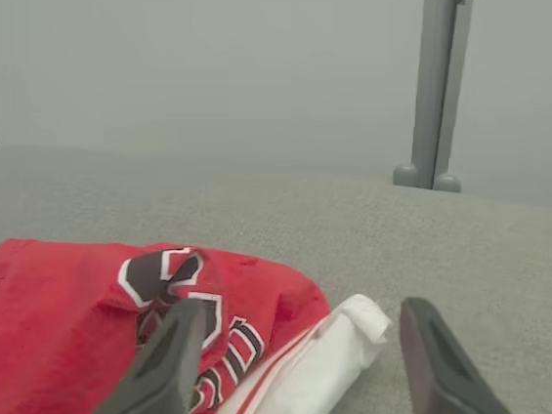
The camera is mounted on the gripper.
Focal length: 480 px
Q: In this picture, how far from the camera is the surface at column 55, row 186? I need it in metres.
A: 0.505m
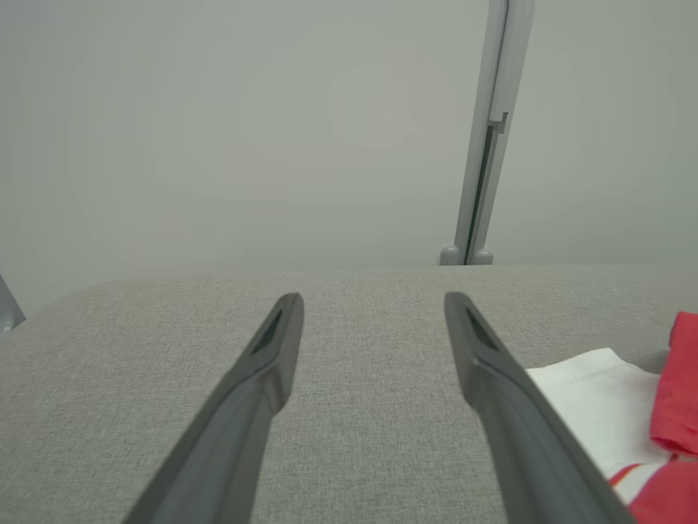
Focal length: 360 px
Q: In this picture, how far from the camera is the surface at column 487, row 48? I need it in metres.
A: 0.573m
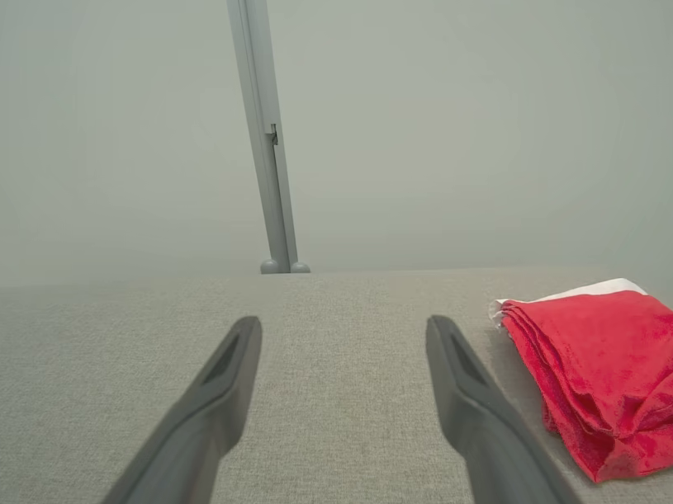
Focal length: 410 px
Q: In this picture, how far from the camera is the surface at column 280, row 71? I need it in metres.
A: 0.688m
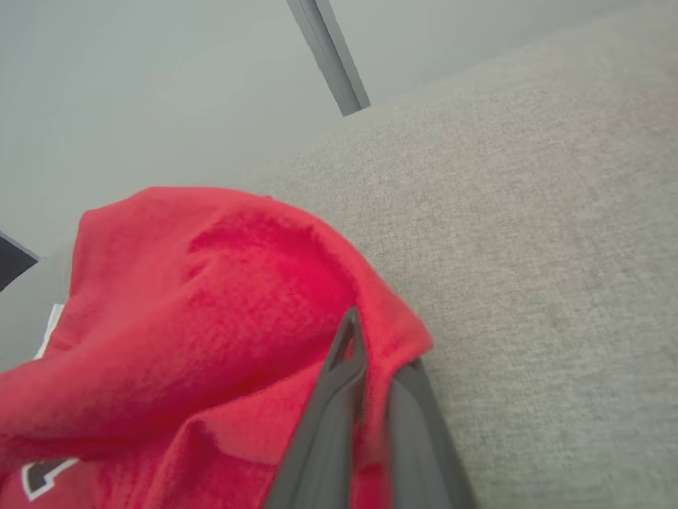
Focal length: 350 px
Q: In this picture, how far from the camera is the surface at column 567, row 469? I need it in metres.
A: 0.081m
